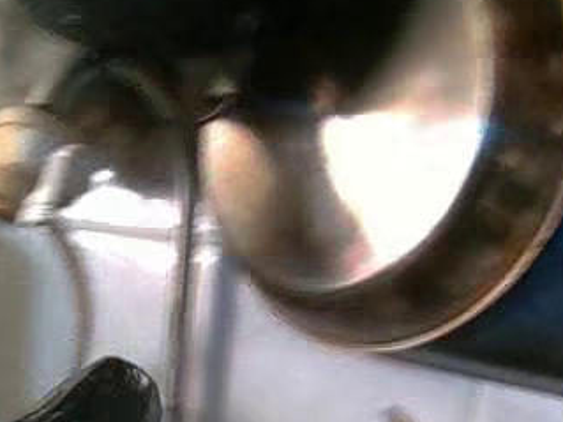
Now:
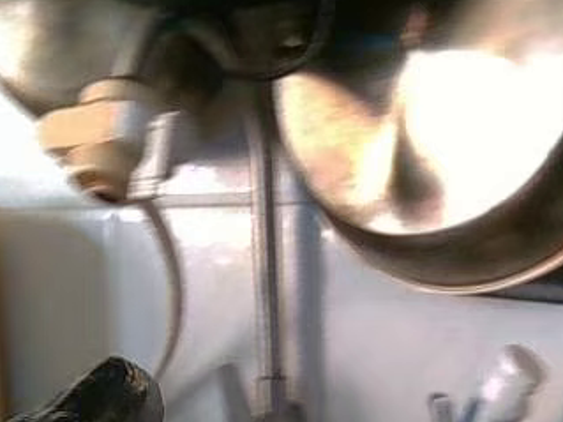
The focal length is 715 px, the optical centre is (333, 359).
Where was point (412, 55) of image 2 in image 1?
[324, 122]
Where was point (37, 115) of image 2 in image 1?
out of view
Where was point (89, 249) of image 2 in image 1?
[16, 264]
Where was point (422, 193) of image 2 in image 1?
[321, 249]
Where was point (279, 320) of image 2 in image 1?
[186, 353]
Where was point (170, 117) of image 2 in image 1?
[71, 149]
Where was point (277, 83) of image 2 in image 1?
[202, 130]
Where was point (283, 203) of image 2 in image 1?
[202, 243]
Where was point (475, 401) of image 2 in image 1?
out of view
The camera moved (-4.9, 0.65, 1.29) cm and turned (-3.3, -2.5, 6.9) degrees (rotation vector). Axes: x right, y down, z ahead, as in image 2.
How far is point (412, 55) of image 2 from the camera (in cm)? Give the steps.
Match in image 1: (324, 122)
Lens distortion: small
Corrected for the turn = (324, 122) rotated by (3.3, 2.5, -6.9) degrees = (324, 77)
Shift in x = 324 - 412 = -88 px
Pixels from centre = 324 - 333 = -9 px
Depth = (focal length × move right - pixels from centre × move ahead) / shift = (715 × (-4.9) - (-9) × 1.29) / (-88) = (-3503.5 - (-11.61)) / (-88) = -3491.89 / (-88) = 39.7 cm
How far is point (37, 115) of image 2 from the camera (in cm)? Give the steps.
Match in image 1: out of view, so can't triangulate
Depth ≈ 46.3 cm
